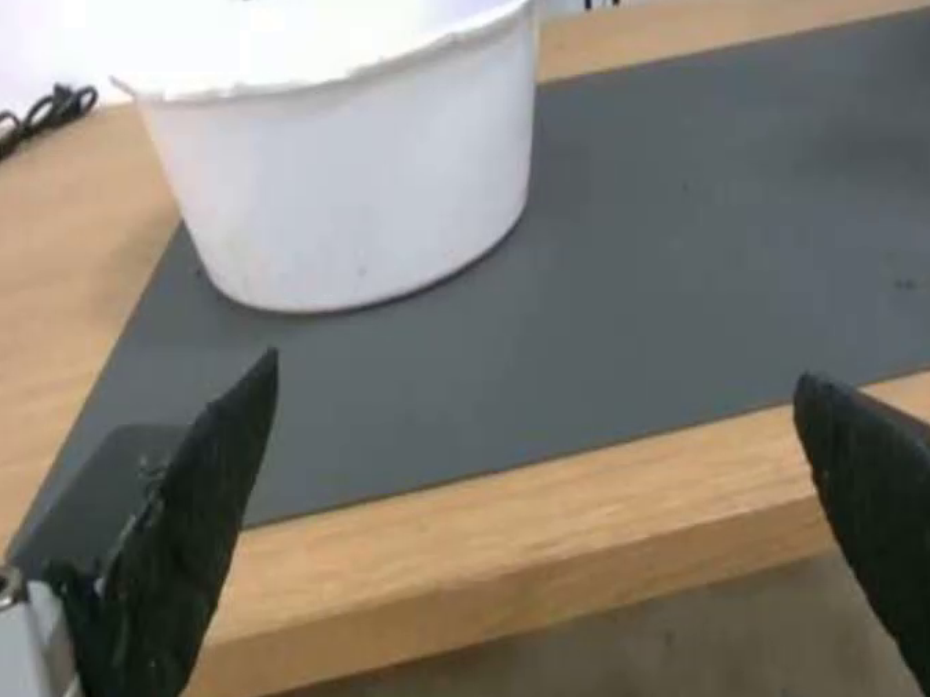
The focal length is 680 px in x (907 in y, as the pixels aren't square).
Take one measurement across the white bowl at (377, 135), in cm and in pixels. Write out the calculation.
Physical size ≈ 17.6 cm
Opposite edges: (169, 181), (533, 102)
Size in pixels = √((533 - 169)² + (181 - 102)²) = 372 px
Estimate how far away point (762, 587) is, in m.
1.215
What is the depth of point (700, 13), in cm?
68.1
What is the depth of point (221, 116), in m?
0.269
